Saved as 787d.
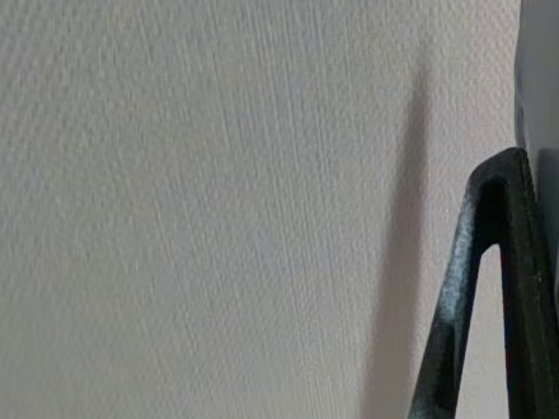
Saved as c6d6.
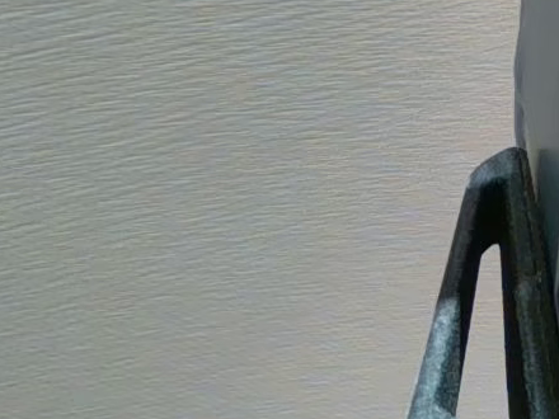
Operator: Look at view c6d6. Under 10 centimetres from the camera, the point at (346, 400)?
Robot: no
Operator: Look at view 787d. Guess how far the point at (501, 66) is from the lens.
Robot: Looks like 15.6 centimetres.
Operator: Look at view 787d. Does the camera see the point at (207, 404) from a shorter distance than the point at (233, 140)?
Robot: no
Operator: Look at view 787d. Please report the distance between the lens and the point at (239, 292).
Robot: That's 17.1 centimetres.
